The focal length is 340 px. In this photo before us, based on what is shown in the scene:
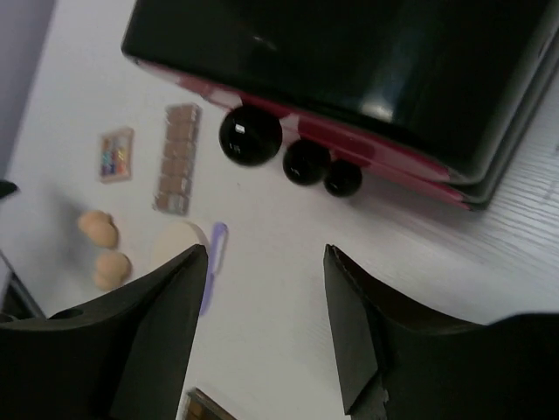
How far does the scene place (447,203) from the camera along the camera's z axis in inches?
9.93

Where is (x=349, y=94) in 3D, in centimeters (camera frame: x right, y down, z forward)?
(2.2, -3.8, 10.7)

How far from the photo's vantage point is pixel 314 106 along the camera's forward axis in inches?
4.48

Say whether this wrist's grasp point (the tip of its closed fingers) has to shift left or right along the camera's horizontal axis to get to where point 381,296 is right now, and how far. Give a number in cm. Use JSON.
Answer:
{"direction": "right", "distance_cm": 3.4}

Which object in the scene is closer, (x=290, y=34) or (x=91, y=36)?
(x=290, y=34)

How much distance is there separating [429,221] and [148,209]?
0.334 m

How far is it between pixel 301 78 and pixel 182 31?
70mm

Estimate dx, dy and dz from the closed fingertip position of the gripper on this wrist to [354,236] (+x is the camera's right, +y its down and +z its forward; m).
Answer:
(0.069, 0.002, 0.140)

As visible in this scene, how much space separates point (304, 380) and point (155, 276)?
242mm

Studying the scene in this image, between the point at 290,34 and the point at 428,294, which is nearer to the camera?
the point at 290,34

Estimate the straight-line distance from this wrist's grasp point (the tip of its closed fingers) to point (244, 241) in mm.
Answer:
205

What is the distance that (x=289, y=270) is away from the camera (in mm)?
320

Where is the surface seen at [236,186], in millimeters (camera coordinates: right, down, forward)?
(-46, -30, 363)

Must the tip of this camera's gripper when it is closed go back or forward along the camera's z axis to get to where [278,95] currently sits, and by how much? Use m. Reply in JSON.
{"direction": "back", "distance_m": 0.028}

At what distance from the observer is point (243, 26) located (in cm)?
13.0

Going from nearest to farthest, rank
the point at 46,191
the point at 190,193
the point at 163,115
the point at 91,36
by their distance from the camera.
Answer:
the point at 190,193 < the point at 163,115 < the point at 91,36 < the point at 46,191

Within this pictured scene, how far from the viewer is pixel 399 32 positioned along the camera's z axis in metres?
0.099

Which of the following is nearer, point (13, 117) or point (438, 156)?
point (438, 156)

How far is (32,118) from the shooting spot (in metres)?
0.654

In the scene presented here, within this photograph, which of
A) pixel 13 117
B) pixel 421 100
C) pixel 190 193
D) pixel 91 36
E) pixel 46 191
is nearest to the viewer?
pixel 421 100

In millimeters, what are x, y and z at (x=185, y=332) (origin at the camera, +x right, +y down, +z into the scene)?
(-33, 41, 120)

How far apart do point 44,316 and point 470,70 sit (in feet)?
2.218

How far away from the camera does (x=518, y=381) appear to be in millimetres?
37

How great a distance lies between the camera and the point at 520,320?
0.037 meters

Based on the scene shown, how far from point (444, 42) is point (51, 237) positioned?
2.136 feet

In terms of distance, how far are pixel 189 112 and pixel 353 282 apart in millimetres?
350

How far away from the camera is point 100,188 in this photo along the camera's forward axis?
504 millimetres
